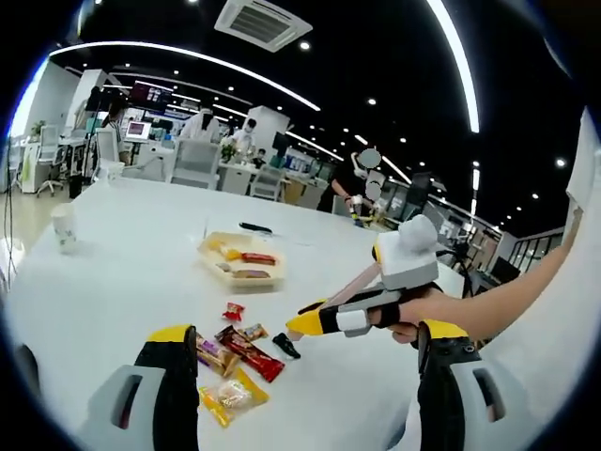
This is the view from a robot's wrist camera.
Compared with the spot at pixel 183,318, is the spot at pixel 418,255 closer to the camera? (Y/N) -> Y
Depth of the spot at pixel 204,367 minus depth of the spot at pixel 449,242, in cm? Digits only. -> -422.9
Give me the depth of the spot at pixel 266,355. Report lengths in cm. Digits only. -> 22.6
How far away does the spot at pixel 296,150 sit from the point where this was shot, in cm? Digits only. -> 526.7
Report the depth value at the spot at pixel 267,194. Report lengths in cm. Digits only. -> 323.0
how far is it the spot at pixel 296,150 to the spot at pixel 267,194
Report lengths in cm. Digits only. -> 265.3
